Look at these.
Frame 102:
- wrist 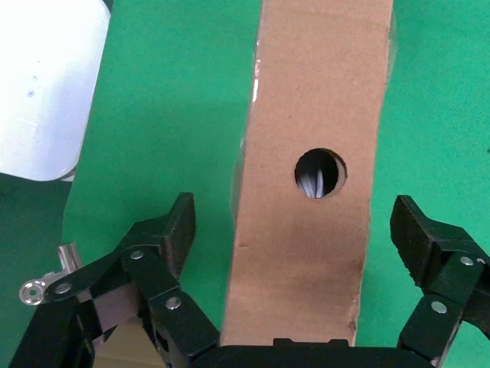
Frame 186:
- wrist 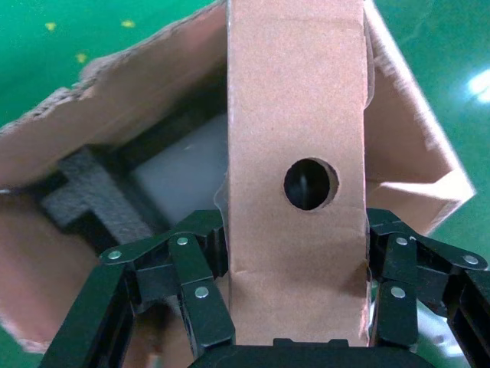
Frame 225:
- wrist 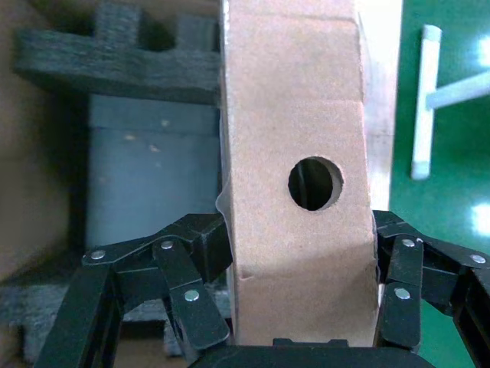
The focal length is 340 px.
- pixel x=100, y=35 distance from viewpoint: 15 inches
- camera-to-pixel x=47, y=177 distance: 17 inches
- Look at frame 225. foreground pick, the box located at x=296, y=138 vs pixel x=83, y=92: the box located at x=296, y=138
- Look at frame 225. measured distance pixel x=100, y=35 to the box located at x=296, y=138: 14 inches
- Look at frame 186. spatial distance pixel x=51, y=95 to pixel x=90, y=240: 8 inches
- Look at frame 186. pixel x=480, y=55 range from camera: 18 inches
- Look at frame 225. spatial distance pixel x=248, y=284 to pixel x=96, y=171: 17 inches
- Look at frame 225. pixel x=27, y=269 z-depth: 16 inches
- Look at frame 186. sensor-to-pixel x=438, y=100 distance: 18 inches
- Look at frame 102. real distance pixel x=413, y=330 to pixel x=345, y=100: 3 inches
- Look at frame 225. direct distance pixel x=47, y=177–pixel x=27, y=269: 4 inches
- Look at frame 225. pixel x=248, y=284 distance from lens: 4 inches
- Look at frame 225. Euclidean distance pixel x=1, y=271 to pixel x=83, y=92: 9 inches
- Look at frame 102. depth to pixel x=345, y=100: 5 inches
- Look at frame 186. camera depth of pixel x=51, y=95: 18 inches
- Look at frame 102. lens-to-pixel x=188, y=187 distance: 14 inches
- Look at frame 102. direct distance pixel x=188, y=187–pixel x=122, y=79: 5 inches
